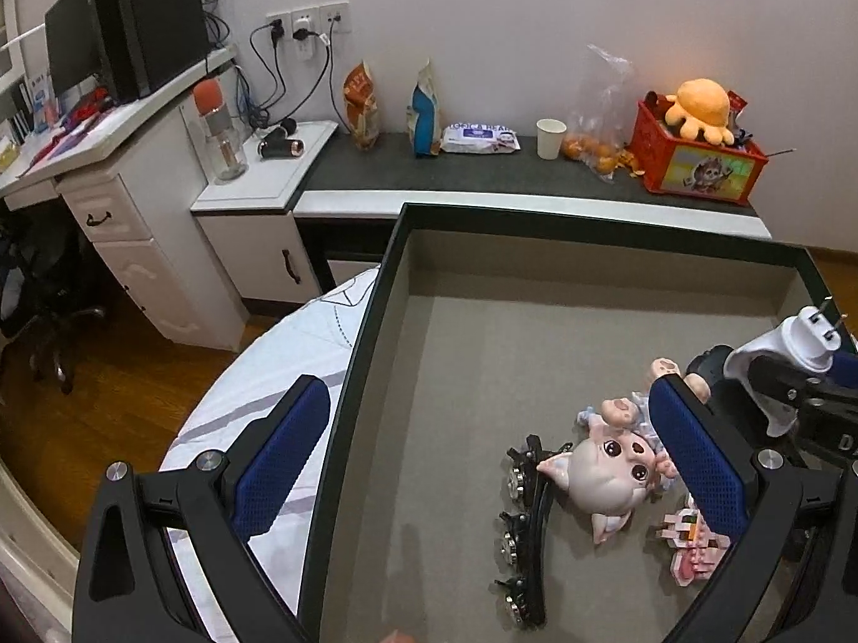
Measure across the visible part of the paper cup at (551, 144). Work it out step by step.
Real size ≈ 10.7 cm
Edges: (551, 118), (551, 160)
Size in pixels = 160 - 118 = 42 px
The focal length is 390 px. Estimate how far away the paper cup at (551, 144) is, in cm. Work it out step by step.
Distance = focal length × real size / size in pixels = 390 × 10.7 / 42 = 99.4 cm
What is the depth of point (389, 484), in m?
0.159
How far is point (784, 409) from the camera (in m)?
0.151
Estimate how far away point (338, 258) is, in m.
0.898
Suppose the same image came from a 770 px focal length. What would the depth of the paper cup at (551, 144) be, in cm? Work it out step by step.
Distance = focal length × real size / size in pixels = 770 × 10.7 / 42 = 196.2 cm
